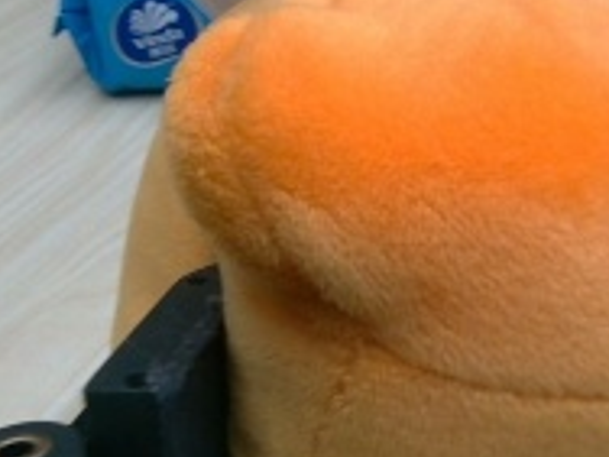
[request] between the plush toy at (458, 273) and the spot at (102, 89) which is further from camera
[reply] The spot at (102, 89)
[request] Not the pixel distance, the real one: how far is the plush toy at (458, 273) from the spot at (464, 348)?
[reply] 0.007 m
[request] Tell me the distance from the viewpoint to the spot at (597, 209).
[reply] 0.060 m
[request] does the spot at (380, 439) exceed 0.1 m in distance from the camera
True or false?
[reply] False
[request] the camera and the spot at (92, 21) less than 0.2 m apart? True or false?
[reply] False
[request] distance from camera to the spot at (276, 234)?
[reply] 0.064 m
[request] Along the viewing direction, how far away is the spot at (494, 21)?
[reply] 0.068 m
